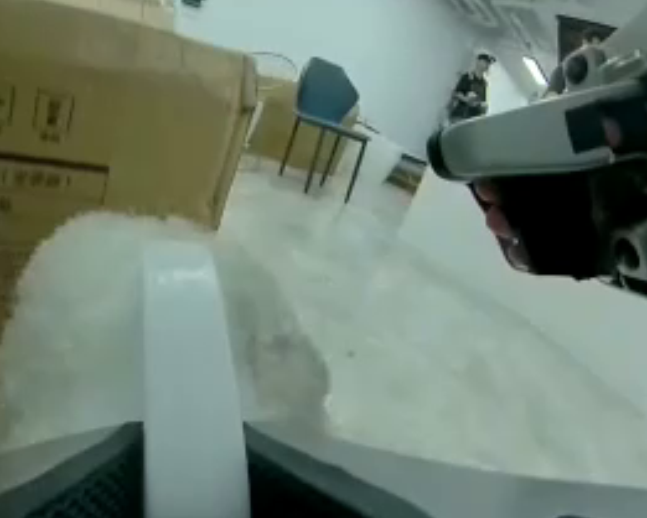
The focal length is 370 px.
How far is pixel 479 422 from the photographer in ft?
2.56

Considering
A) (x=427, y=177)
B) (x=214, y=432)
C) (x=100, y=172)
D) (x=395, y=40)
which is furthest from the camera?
(x=395, y=40)

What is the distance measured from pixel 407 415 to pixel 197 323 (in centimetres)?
68.6

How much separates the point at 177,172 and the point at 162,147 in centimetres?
3.2

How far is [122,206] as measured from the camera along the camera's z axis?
1.093ft

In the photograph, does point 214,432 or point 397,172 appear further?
point 397,172

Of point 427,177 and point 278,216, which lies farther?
point 427,177

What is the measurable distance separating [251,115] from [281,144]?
8.766 ft

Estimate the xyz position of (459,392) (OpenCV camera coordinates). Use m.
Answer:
(0.310, 0.289, 0.851)

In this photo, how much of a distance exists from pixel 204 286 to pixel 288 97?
305.6cm

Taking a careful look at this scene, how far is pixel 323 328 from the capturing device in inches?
33.22

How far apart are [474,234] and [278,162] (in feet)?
5.35

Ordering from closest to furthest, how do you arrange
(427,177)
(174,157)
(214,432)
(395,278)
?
(214,432) → (174,157) → (395,278) → (427,177)

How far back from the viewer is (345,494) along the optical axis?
78 mm

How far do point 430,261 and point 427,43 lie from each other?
12.541 feet

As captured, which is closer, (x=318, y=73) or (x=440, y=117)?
(x=318, y=73)

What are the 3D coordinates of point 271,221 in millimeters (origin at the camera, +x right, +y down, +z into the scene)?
(-190, -140, 1417)

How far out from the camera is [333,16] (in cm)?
333.0

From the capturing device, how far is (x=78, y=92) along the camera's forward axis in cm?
25.4

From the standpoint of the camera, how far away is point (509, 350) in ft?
4.02

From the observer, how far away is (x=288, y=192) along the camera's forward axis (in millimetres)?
2019

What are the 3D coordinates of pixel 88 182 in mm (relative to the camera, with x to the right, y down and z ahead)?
(-216, -74, 299)

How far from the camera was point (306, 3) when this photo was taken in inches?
120.69
